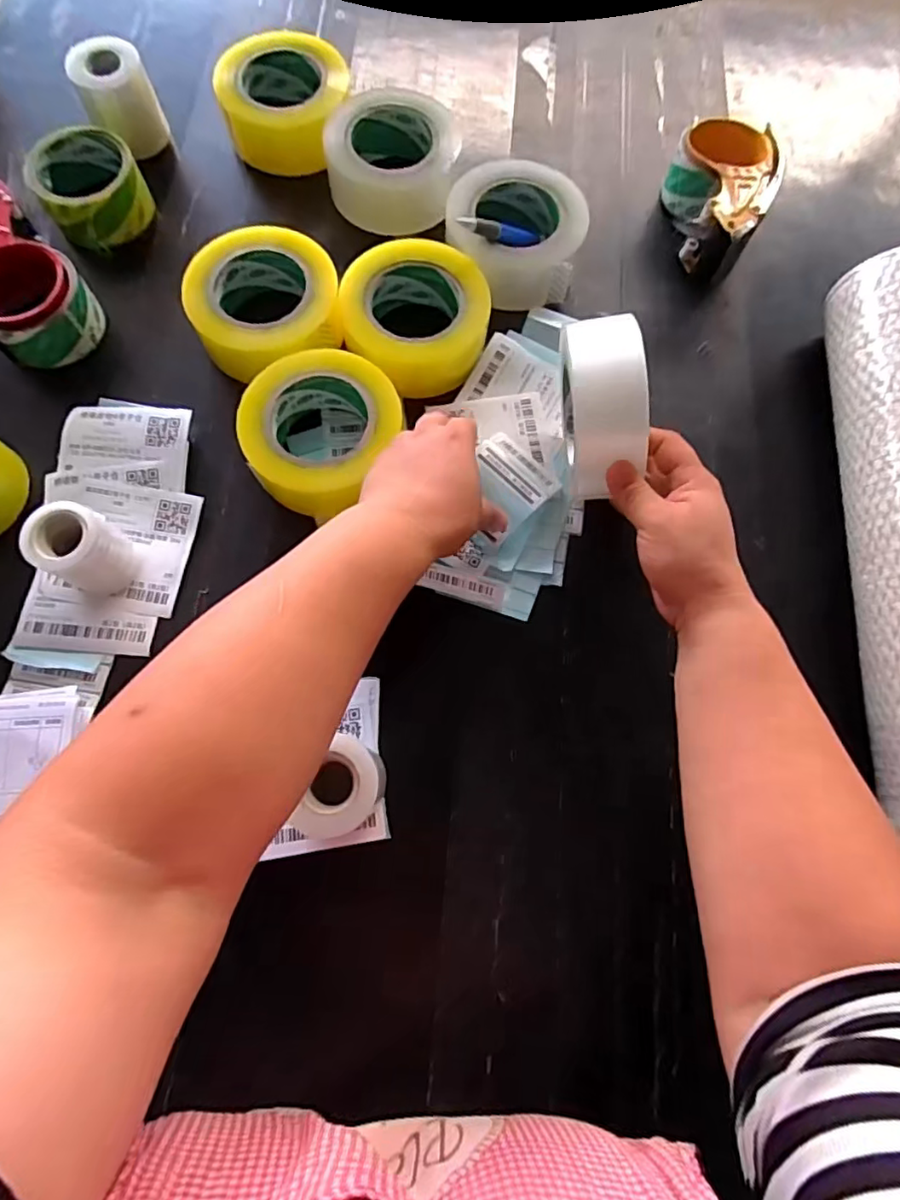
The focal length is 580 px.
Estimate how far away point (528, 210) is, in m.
0.489
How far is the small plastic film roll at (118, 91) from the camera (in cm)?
54.7
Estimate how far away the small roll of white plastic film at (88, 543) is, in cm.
42.3
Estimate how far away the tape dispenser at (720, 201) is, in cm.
53.7
